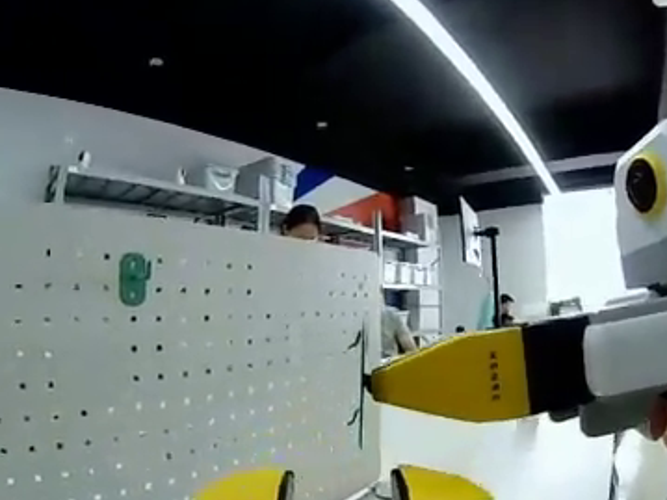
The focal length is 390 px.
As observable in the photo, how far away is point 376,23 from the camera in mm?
2330

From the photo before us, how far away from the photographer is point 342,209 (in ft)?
15.31

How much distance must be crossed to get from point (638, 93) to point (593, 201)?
2.25 metres

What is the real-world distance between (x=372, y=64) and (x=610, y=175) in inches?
154.71

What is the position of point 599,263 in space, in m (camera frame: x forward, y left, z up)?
(4.473, -3.609, -0.097)

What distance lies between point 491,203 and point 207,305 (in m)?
5.67

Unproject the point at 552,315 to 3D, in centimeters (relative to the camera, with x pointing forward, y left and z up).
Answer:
(346.9, -220.0, -61.2)

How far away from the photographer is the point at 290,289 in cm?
44.5

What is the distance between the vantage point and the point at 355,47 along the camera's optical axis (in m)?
2.58

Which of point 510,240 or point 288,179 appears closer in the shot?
point 288,179

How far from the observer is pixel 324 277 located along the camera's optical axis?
0.49 meters

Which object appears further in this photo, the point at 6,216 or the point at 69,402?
the point at 69,402

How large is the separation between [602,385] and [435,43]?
2.49 metres

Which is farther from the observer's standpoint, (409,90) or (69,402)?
(409,90)

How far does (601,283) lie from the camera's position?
4.40 meters

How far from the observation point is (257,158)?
3.71 m

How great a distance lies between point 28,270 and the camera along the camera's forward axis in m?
0.23

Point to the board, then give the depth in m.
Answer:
(136,279), 0.305 m
